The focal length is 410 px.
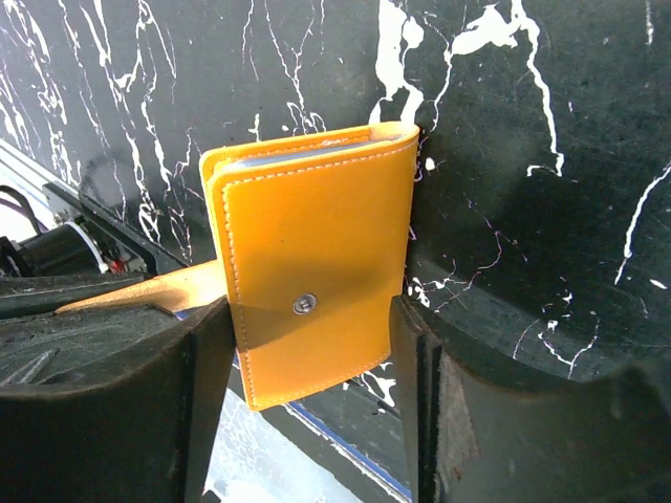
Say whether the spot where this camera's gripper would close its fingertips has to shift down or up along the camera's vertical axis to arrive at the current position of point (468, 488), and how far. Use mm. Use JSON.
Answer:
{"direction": "down", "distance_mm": 27}

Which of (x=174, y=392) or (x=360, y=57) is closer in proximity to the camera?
(x=174, y=392)

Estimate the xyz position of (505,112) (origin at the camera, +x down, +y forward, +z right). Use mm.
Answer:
(-44, 125, 52)

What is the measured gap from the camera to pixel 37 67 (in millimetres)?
324

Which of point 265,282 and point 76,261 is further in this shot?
point 76,261

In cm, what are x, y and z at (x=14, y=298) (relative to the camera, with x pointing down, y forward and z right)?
(1.3, 12.7, -10.0)

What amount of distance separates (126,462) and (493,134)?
0.128 m

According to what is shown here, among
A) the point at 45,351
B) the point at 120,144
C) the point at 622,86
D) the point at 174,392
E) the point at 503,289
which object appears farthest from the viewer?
the point at 120,144

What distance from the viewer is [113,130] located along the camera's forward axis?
29.1 cm

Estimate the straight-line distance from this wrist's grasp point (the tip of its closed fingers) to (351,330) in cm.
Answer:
2.4

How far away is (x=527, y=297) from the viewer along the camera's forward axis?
0.490ft

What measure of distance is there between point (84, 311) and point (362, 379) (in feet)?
0.503

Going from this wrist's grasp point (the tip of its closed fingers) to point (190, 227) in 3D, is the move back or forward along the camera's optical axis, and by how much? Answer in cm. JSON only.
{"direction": "forward", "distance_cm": 13.7}

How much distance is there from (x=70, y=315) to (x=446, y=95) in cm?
14.0

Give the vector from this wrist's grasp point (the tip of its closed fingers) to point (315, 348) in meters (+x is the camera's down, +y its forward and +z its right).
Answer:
(0.019, 0.010, 0.000)

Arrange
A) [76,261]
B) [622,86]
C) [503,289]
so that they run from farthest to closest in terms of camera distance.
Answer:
[76,261] > [503,289] > [622,86]

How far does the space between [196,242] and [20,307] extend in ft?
0.544

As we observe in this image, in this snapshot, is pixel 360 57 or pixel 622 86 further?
pixel 360 57

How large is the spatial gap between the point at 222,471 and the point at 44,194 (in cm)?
41.9

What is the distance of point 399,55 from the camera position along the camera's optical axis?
0.138m

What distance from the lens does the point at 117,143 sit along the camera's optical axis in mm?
296

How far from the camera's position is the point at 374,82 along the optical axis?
14.8 cm

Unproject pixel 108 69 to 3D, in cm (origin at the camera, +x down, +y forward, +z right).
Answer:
(-11.7, 25.8, -14.4)

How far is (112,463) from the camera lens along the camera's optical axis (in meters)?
0.062

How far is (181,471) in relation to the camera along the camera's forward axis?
0.088 m

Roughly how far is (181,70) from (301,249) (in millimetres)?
141

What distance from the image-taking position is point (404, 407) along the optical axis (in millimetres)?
122
